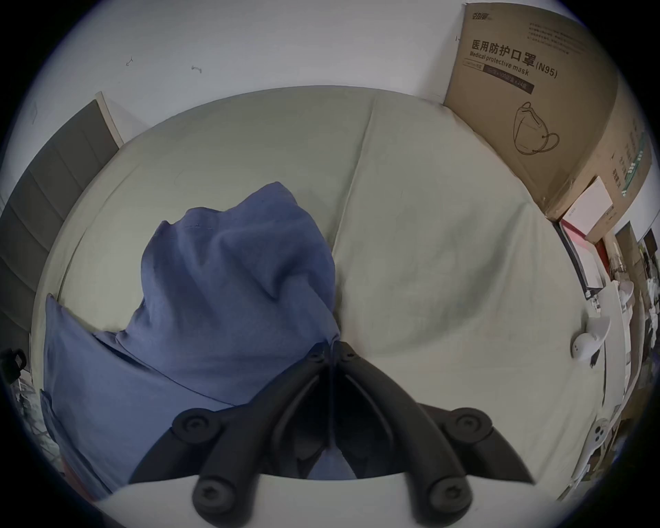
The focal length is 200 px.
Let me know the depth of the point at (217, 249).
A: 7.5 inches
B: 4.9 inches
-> B: 4.9 inches
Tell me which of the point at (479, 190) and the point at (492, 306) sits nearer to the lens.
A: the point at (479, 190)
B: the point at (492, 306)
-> B: the point at (492, 306)
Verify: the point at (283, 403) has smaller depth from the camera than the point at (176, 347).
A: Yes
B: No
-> A: Yes
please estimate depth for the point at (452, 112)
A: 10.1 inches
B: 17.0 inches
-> B: 17.0 inches
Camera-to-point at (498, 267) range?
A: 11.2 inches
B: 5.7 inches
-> B: 5.7 inches
